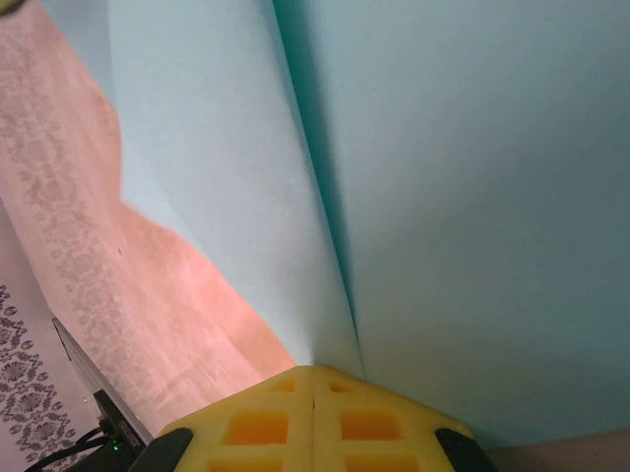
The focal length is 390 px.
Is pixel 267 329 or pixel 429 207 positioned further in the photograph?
pixel 267 329

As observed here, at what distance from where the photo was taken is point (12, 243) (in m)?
0.507

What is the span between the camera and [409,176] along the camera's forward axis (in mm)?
57

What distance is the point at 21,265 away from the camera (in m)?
0.518

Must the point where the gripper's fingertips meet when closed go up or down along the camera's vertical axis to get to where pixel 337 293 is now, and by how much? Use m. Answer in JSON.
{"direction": "up", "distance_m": 0.025}

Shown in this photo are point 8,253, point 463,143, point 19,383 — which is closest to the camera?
point 463,143

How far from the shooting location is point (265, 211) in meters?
0.081

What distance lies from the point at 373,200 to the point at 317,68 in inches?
0.89

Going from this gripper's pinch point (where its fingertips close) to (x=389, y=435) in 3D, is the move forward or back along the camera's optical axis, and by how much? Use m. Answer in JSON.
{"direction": "back", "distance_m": 0.022}

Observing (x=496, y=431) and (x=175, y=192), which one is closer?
(x=496, y=431)

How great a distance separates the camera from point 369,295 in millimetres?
70

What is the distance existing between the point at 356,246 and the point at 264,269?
0.030 meters

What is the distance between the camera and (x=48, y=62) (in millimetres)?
156

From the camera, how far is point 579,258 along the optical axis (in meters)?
0.045

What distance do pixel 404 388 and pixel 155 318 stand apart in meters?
0.135

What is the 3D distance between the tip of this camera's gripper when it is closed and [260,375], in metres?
0.030

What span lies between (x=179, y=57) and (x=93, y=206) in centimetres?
13.0

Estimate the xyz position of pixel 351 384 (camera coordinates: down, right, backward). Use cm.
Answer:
(3.0, 0.8, -8.0)

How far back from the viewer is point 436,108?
5.0 cm

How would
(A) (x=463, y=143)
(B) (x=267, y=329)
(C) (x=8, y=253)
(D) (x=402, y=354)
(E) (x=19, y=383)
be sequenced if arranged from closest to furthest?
(A) (x=463, y=143) < (D) (x=402, y=354) < (B) (x=267, y=329) < (C) (x=8, y=253) < (E) (x=19, y=383)

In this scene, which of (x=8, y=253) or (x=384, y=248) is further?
(x=8, y=253)

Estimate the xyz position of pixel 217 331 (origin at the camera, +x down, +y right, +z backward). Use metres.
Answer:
(0.030, -0.033, -0.128)

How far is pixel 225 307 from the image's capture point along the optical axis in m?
0.117

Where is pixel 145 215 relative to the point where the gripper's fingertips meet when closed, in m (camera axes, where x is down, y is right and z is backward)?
(-0.044, -0.061, -0.043)

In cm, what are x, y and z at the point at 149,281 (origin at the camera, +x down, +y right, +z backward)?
(1.7, -7.0, -16.1)

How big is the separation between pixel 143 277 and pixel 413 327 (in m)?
0.136

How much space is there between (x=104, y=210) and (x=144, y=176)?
0.065m
